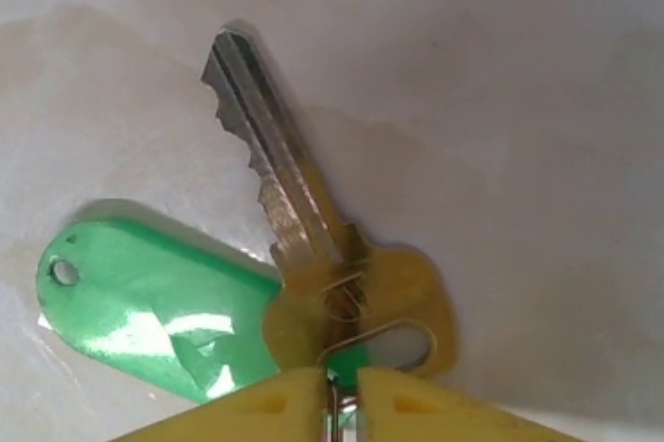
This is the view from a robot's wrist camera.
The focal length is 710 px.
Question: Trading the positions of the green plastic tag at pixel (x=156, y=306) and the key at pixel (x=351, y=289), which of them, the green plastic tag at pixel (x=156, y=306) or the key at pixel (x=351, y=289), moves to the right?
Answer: the green plastic tag

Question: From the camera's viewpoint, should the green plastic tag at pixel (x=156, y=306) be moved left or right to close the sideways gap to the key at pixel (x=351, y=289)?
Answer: right

